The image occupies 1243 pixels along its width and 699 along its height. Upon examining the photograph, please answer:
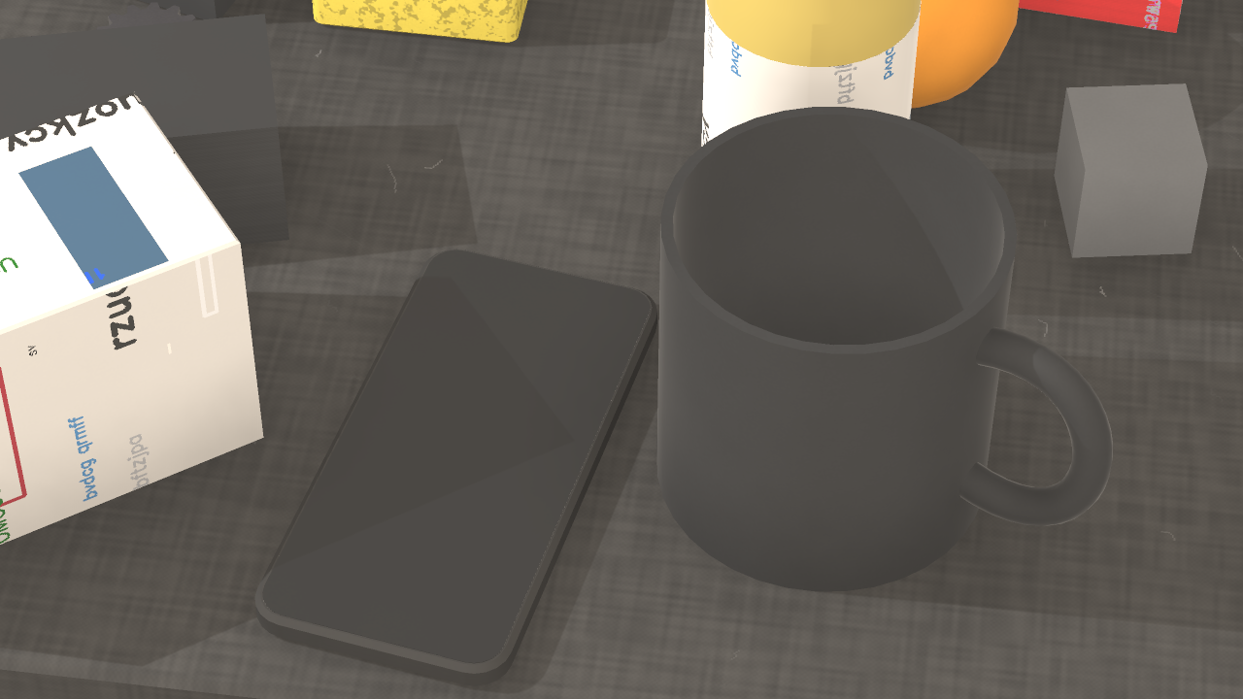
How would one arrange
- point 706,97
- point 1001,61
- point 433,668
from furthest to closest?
1. point 1001,61
2. point 706,97
3. point 433,668

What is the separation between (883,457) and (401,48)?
25.4 cm

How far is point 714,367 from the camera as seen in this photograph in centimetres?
76.3

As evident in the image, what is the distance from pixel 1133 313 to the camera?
87.5cm

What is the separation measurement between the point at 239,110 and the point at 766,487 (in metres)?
0.194

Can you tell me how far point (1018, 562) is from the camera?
812mm

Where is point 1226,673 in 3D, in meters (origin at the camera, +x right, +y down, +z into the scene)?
(0.152, 0.081, 0.787)

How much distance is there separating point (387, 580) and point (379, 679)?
0.027 meters

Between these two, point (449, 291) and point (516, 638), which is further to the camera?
point (449, 291)

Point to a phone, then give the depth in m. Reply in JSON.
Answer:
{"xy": [459, 468], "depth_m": 0.823}

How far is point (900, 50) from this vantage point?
822 millimetres

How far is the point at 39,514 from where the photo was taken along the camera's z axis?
32.06 inches

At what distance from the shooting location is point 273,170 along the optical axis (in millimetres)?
874

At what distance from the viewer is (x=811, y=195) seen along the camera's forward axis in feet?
2.690

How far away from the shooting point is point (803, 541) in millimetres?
792

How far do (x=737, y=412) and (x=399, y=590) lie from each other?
10.0 cm

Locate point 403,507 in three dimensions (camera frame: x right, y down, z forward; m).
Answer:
(-0.057, 0.041, 0.814)

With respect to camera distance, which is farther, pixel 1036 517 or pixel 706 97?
pixel 706 97
